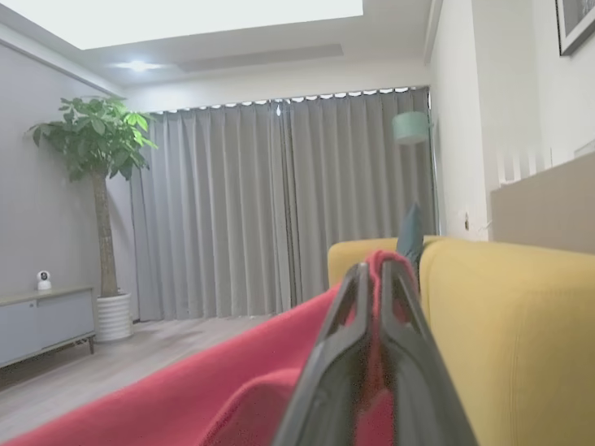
The camera is separated from the spot at pixel 474,52 by 5.9ft.
Seen from the camera, the spot at pixel 362,175 lies at a depth of 12.4ft.
The spot at pixel 521,408 appears at a camera distance of 1.6ft.
The camera is separated from the spot at pixel 254,266 by 13.1ft.
